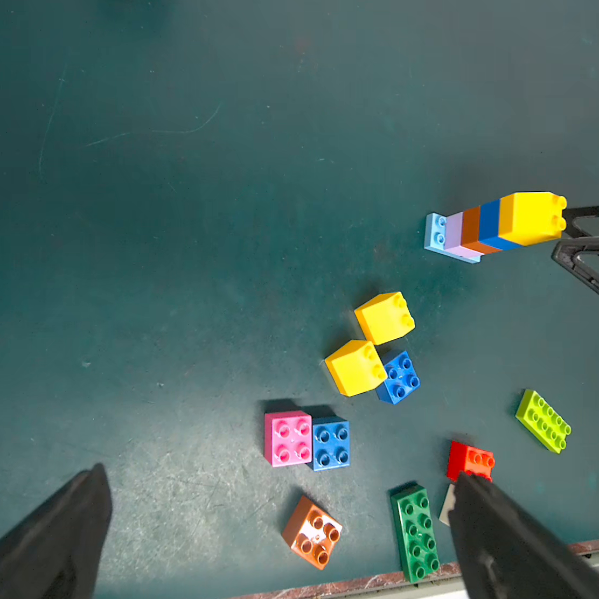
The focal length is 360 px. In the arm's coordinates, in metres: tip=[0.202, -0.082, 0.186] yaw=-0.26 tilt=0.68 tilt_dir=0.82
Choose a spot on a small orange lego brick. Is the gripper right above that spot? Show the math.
Small orange lego brick: pixel (313, 530)
Going straight down, the gripper lands at: (194, 397)
Offset right in the image ≈ 0.087 m
Offset up in the image ≈ -0.092 m
Image right, in the arm's axes = (cos(yaw), sin(yaw)) = (cos(-0.26), sin(-0.26)) = (0.966, -0.257)
Image up, in the arm's axes = (-sin(yaw), cos(yaw)) = (0.257, 0.966)
Move = offset right * image right + offset up * image up = 0.087 * (0.966, -0.257) + (-0.092) * (0.257, 0.966) = (0.060, -0.111) m
Target = tip + move = (0.202, -0.082) + (0.060, -0.111) = (0.262, -0.193) m
Length of the move = sqrt(0.060^2 + (-0.111)^2) = 0.126 m
Lined up (within 0.02 m)? 0.126 >= 0.02, so no
